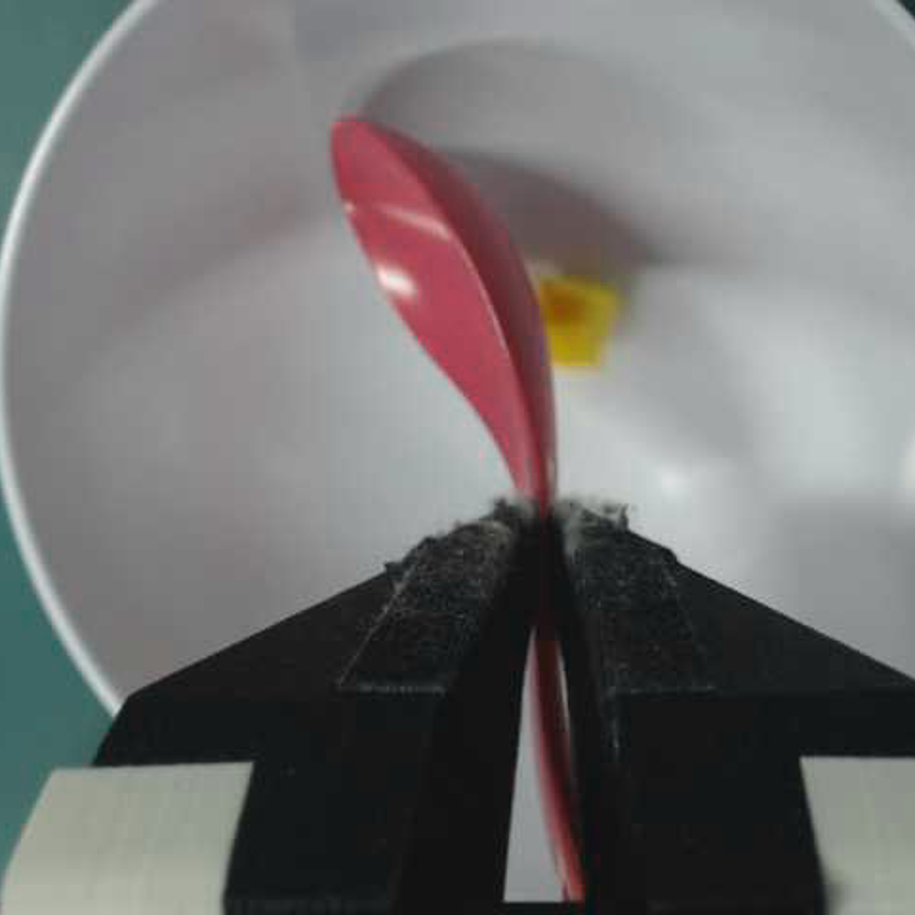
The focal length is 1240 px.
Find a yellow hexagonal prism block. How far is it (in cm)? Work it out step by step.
Pixel: (574, 317)
Endpoints: (578, 277), (587, 367)
Apparent size = sqrt((587 - 578)^2 + (367 - 277)^2) = 90 px
Physical size: about 1.6 cm
Depth = focal length * physical size / apparent size = 1240 * 1.6 / 90 = 22.0 cm
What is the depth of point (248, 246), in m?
0.210
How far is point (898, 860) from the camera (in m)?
0.074
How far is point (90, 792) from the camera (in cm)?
7.8
